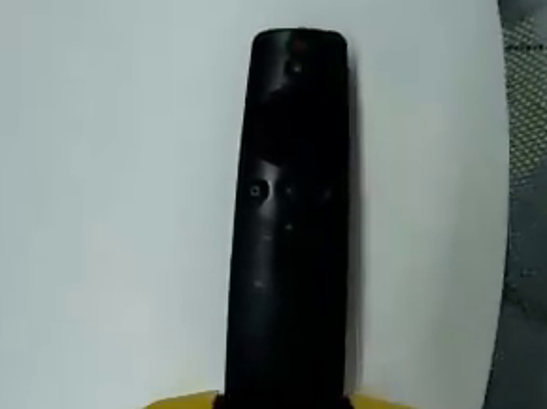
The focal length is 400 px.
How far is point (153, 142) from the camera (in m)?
0.154
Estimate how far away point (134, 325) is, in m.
0.139
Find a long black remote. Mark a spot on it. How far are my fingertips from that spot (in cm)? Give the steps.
Where the fingertips would meet: at (280, 350), depth ≈ 12.4 cm
Long black remote: at (287, 332), depth ≈ 11.2 cm
Ahead = object depth - fingertip depth = 11.2 - 12.4 = -1.2 cm
Right of the fingertips ≈ 0.2 cm
Down from the fingertips ≈ -1.1 cm
Distance = √(ahead² + right² + down²) = √((-1.2)² + 0.2² + (-1.1)²) = 1.6 cm
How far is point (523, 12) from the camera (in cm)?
16.0
